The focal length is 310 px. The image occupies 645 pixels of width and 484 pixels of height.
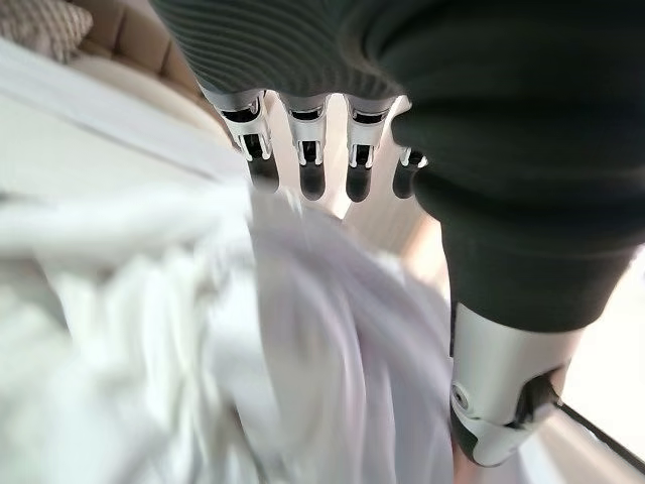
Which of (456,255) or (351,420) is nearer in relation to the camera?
(456,255)

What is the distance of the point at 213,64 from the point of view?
0.265ft

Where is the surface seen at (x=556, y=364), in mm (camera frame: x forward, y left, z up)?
(66, -48, -22)

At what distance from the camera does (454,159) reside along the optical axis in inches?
2.16

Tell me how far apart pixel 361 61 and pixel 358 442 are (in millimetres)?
111

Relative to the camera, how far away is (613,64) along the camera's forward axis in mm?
40

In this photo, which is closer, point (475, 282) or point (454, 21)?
point (454, 21)

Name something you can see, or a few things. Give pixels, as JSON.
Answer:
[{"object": "cloth", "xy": [202, 342]}]

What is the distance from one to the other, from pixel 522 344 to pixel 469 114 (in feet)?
0.148

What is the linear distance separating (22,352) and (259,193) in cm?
12.3

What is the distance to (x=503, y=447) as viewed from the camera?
83 millimetres

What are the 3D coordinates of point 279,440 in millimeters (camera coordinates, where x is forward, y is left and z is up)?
(102, 16, -58)

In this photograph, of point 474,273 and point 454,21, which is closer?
point 454,21

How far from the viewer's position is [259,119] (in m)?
0.135

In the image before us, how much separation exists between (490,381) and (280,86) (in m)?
0.093

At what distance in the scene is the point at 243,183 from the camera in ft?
0.512

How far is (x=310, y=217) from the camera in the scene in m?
0.145

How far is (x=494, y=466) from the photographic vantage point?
0.089m
